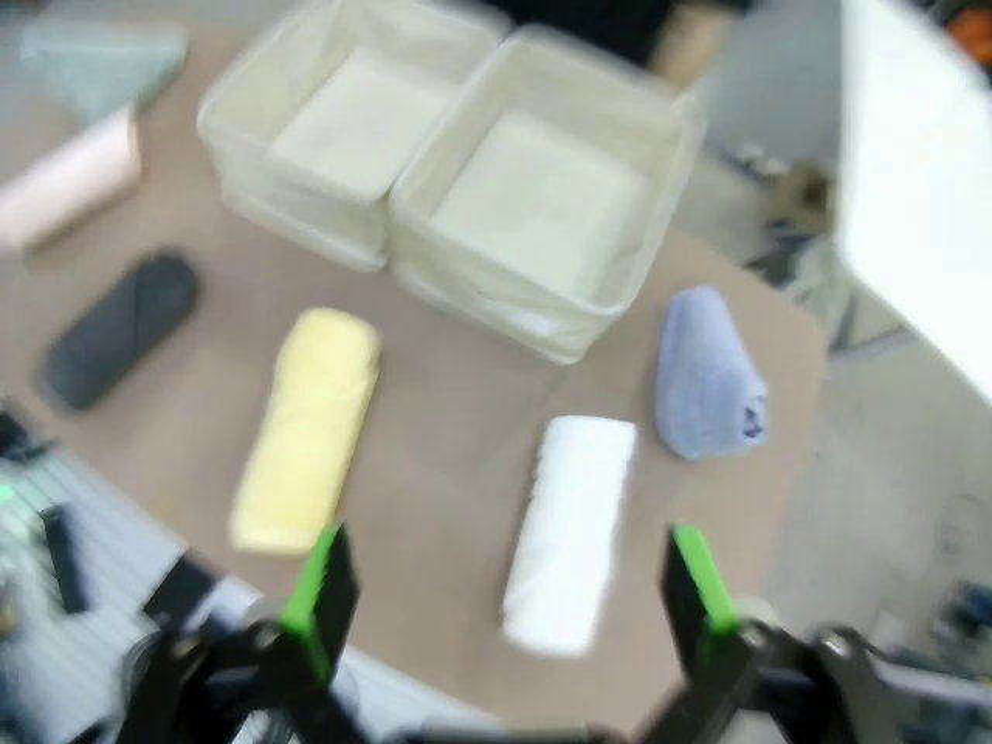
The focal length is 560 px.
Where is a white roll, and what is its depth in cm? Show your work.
Pixel: (563, 561)
Endpoints: (541, 653), (598, 419)
Size in the image = √((598 − 541)² + (653 − 419)²) = 241 px
Actual size ≈ 21.8 cm
Distance = focal length × actual size / size in the image = 560 × 21.8 / 241 = 50.7 cm
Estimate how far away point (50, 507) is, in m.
0.58
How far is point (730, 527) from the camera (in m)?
0.58
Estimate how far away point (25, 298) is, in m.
0.51
